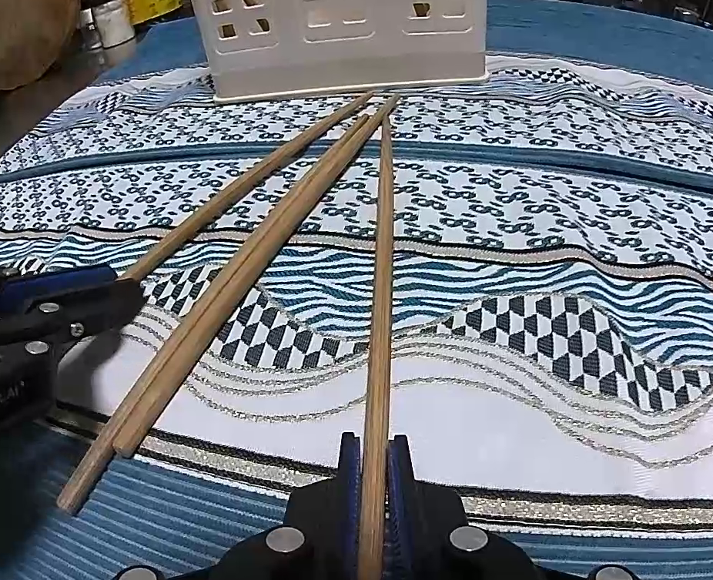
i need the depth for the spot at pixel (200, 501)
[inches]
The depth is 4.9 inches.

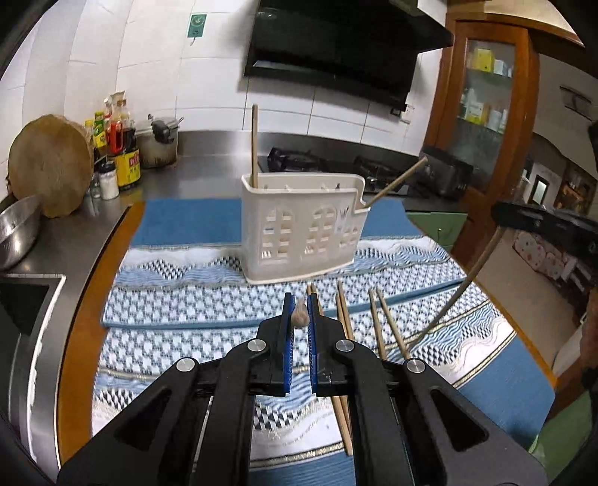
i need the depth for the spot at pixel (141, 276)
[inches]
The depth is 11.3 inches.

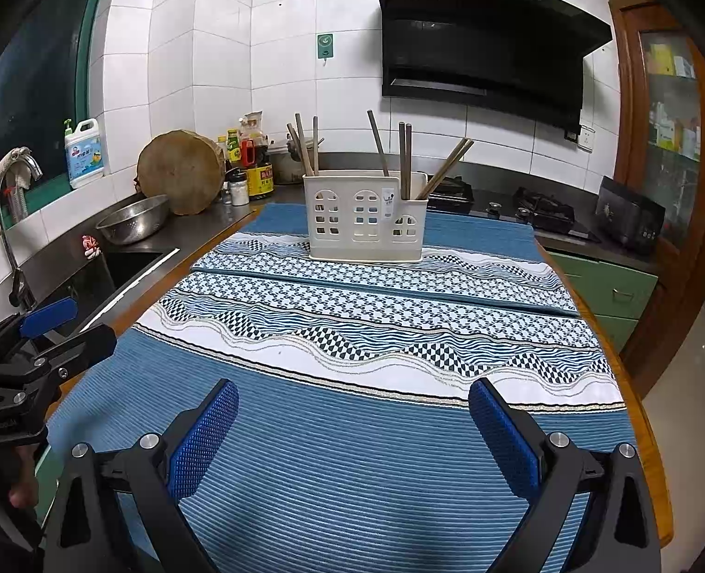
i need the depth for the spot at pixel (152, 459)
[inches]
The depth is 2.0 inches.

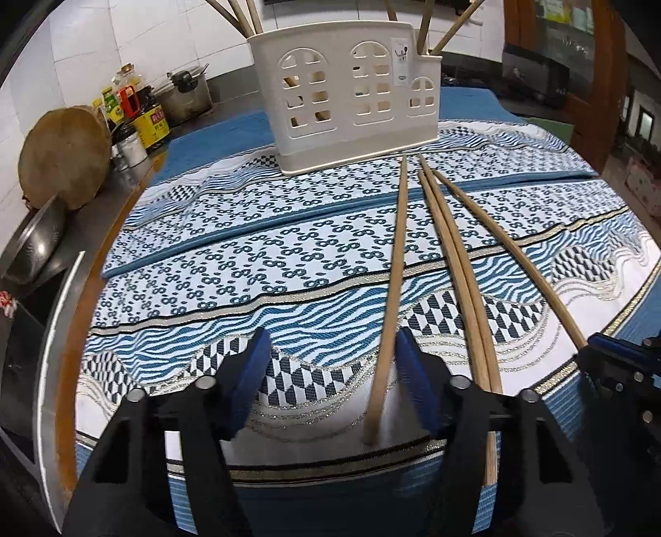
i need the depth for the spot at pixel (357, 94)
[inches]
The depth is 7.5 inches.

